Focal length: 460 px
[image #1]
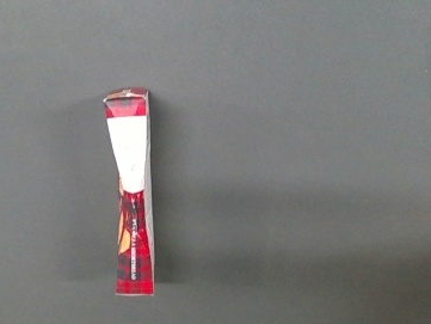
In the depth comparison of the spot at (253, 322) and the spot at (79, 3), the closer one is the spot at (79, 3).
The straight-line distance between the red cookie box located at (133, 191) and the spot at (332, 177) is 25.1 centimeters.
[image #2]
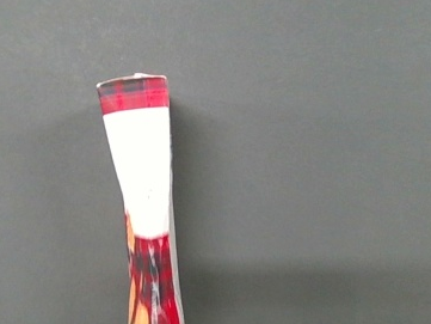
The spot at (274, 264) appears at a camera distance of 38.0 centimeters.
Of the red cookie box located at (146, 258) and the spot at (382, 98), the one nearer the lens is the red cookie box located at (146, 258).
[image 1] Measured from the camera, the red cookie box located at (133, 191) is 46.0 centimeters away.
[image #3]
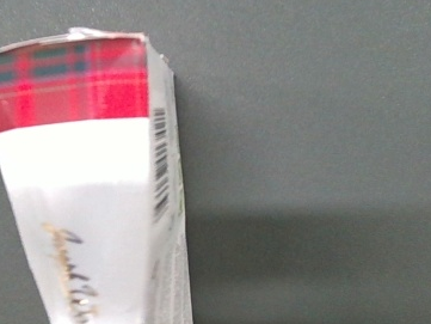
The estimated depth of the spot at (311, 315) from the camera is 22.2 centimeters.
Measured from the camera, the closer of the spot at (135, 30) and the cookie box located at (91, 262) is the cookie box located at (91, 262).
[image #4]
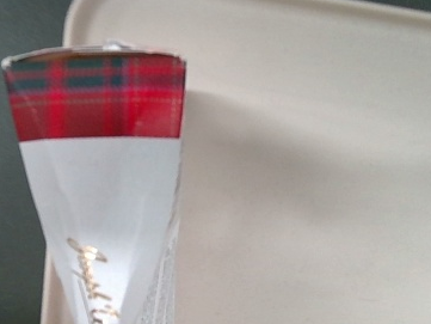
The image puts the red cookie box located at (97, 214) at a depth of 11.3 centimeters.
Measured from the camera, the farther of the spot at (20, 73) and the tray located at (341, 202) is the tray located at (341, 202).
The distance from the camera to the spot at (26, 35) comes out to 22.4 centimeters.
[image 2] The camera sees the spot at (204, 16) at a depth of 36.7 centimeters.
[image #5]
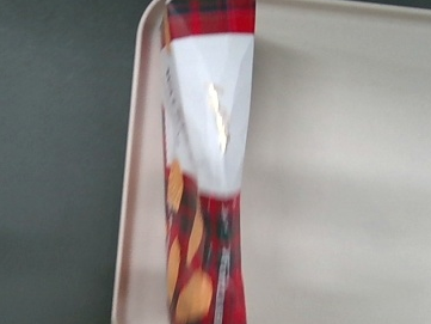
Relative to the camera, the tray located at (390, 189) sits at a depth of 34.2 centimeters.
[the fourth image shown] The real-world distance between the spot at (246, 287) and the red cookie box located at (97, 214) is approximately 17.3 centimeters.
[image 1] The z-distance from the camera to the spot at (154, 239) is 57.7 centimeters.
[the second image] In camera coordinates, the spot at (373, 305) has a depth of 38.8 centimeters.
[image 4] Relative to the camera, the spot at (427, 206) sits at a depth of 28.1 centimeters.
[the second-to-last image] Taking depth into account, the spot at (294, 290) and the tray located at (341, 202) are 5.7 centimeters apart.
